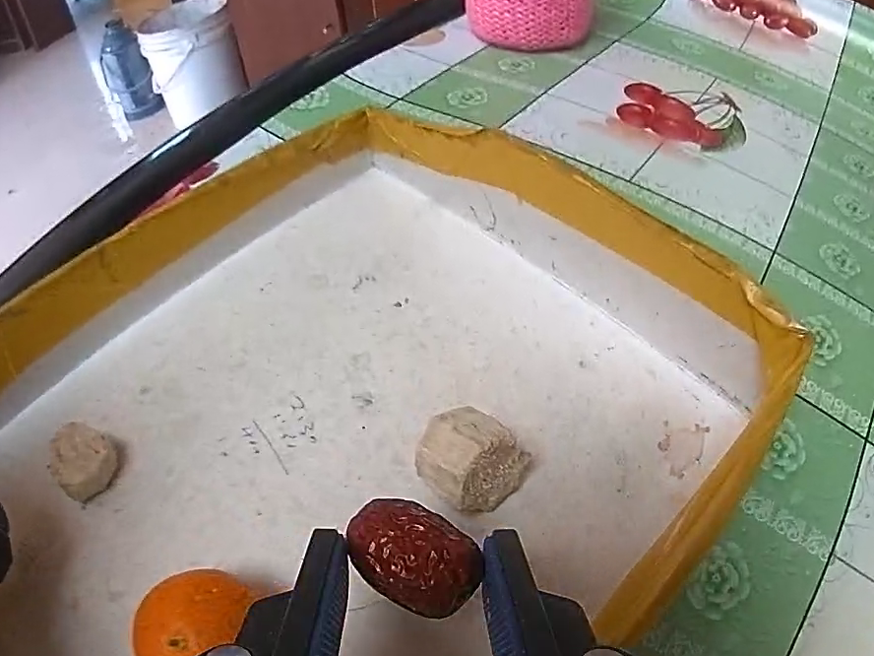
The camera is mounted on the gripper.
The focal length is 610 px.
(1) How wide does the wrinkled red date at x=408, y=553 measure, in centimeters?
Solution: ~2.0 centimeters
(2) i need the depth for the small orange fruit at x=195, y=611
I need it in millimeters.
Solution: ~121 millimeters
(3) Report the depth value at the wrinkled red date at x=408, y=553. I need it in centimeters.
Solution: ~11.5 centimeters
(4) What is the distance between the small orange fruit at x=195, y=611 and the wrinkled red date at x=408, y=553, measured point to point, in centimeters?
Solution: ~5.0 centimeters
